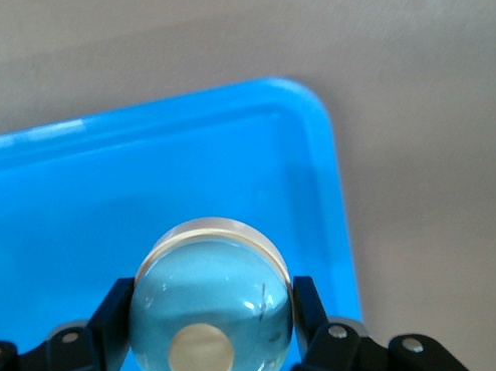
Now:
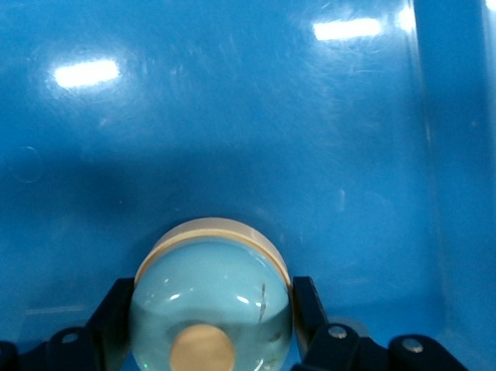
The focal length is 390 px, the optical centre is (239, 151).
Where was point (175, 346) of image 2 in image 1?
moved
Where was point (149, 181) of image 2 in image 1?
hidden
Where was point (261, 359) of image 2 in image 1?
moved
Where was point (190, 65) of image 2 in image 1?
hidden
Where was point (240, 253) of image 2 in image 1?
moved
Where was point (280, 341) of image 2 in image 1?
moved
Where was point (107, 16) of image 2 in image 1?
[119, 221]
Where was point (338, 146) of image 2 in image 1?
hidden
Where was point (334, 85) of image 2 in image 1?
hidden
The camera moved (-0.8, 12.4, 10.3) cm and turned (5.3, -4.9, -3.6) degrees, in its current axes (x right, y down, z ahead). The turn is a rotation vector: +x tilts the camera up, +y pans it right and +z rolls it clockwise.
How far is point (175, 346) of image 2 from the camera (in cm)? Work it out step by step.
In image 1: it moved, so can't triangulate
Estimated depth ≈ 11.9 cm
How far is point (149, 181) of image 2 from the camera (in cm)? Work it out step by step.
In image 1: hidden, so can't triangulate
Estimated depth ≈ 16.9 cm
